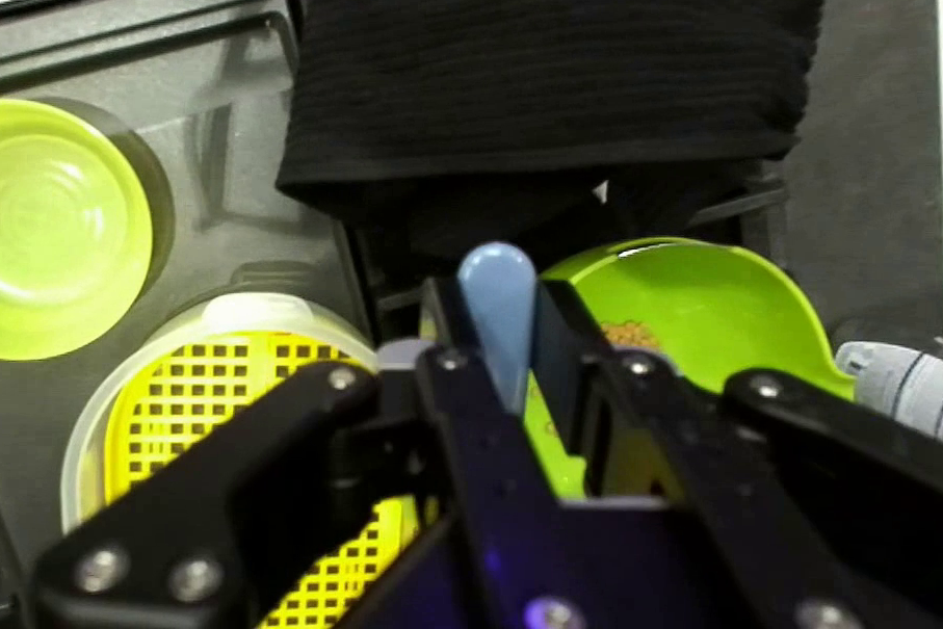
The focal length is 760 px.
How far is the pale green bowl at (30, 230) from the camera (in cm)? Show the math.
Actual span ≈ 12.2 cm
Edges: (20, 359), (65, 111)
Span in pixels = √((65 − 20)² + (359 − 111)²) = 252 px
Distance from the camera = focal length × actual span ÷ span in pixels = 760 × 12.2 ÷ 252 = 36.8 cm
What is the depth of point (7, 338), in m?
0.373
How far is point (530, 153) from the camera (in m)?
0.301
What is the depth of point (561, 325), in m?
0.147
